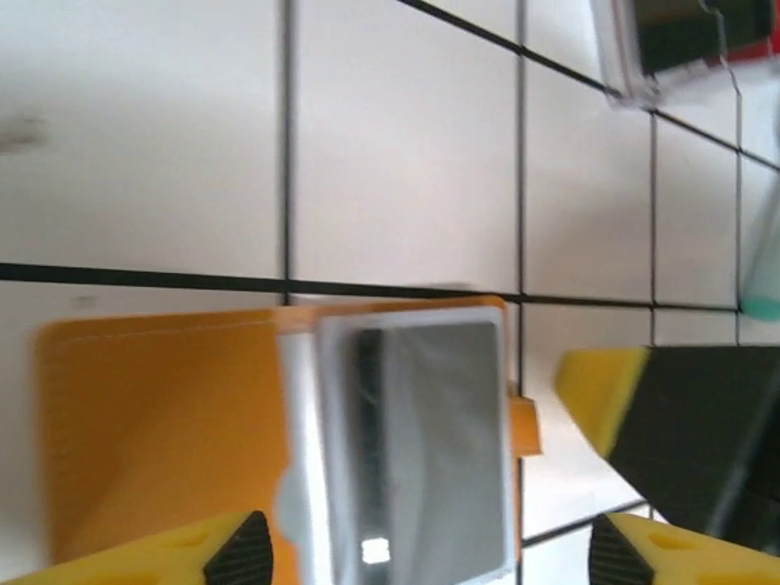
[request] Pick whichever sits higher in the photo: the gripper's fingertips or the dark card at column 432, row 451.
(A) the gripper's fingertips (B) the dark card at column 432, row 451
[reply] B
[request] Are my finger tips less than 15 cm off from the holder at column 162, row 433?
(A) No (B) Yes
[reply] B
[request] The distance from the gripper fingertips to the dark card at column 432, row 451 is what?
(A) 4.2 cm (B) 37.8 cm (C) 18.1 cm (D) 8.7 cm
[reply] D
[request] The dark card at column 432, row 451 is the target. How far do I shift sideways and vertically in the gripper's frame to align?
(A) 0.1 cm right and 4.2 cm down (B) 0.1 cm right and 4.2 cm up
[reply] A
